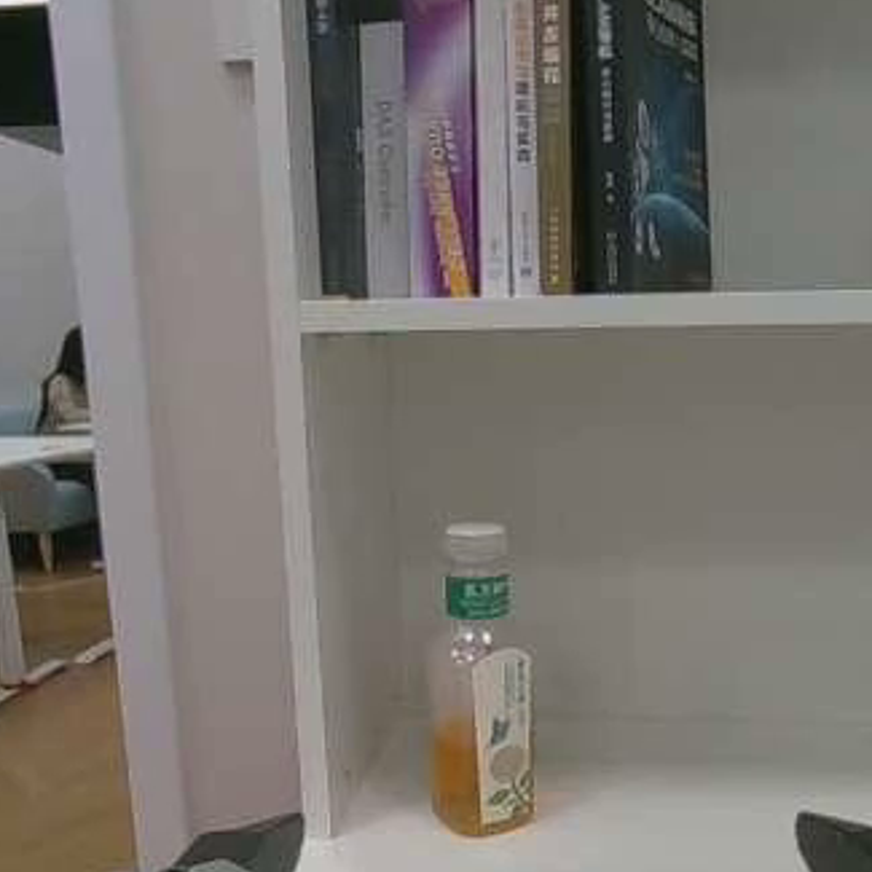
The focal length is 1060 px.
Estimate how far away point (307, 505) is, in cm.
64.6
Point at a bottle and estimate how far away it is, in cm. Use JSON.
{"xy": [478, 677], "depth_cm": 67.2}
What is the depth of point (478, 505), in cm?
88.1
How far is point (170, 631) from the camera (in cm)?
93.8
